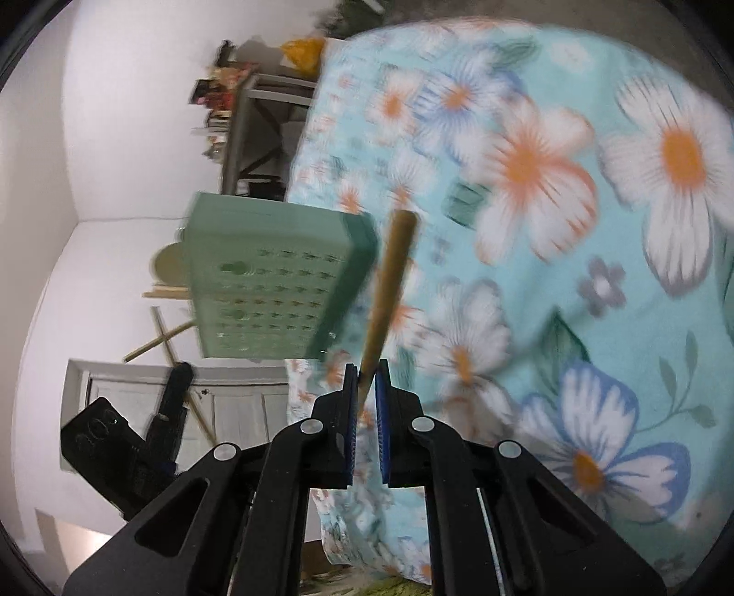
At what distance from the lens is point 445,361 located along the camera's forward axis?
14.9 centimetres

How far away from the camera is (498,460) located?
0.060 meters

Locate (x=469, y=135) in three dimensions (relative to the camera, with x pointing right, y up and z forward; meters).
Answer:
(0.056, 0.089, 0.121)

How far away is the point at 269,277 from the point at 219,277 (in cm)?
4.4

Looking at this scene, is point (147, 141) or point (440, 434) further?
point (147, 141)

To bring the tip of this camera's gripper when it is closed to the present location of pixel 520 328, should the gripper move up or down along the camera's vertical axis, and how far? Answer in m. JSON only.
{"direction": "up", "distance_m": 0.026}

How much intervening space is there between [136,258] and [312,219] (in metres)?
2.728

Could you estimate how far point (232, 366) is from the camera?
1.848 metres

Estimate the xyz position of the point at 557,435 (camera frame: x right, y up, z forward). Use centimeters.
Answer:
(7.8, -5.3, 8.4)

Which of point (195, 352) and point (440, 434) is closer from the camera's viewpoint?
point (440, 434)

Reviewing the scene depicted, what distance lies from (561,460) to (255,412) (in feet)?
7.252

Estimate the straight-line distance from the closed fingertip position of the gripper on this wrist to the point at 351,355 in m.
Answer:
0.125

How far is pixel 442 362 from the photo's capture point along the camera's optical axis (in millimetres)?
152

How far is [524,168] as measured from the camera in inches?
3.80

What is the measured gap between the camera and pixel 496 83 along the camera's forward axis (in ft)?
0.320

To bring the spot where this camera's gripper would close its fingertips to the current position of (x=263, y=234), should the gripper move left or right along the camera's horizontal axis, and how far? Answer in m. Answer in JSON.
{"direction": "left", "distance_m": 0.075}

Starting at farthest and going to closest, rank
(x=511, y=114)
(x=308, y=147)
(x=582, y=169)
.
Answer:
(x=308, y=147) > (x=511, y=114) > (x=582, y=169)

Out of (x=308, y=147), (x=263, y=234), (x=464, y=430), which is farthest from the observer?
(x=308, y=147)

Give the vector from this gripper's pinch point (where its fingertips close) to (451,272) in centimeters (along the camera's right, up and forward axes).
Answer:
(4.6, 5.3, 1.5)

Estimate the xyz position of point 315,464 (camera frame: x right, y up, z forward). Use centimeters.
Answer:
(-1.3, -4.5, 6.9)

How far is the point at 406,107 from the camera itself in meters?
0.166

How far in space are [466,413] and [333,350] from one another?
18.1cm

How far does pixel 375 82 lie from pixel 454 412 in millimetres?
274

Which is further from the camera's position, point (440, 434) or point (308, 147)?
point (308, 147)

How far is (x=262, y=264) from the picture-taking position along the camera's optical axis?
0.217 metres

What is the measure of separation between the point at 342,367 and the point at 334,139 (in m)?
0.257

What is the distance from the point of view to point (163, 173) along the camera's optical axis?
193.8 centimetres
